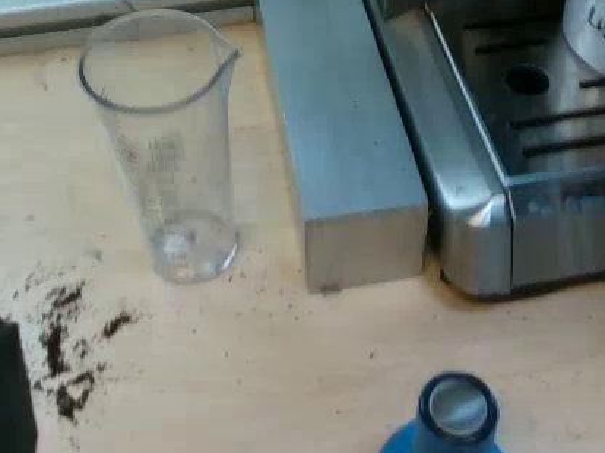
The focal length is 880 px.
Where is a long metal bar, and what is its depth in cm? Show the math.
Position in the image: (325, 76)
Opposite edges: (266, 47), (370, 27)
Span in pixels = √((370 − 266)² + (47 − 27)²) = 106 px
Real span ≈ 5.1 cm
Distance from the camera = focal length × real span ÷ span in pixels = 880 × 5.1 ÷ 106 = 42.3 cm
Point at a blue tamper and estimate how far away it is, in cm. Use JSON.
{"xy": [446, 450], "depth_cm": 26.6}
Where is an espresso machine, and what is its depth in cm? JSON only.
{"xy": [478, 208], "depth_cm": 34.7}
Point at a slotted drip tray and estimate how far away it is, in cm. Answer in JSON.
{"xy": [595, 127], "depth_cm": 37.1}
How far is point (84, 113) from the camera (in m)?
0.460
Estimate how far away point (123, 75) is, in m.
0.345
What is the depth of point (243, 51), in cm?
48.9
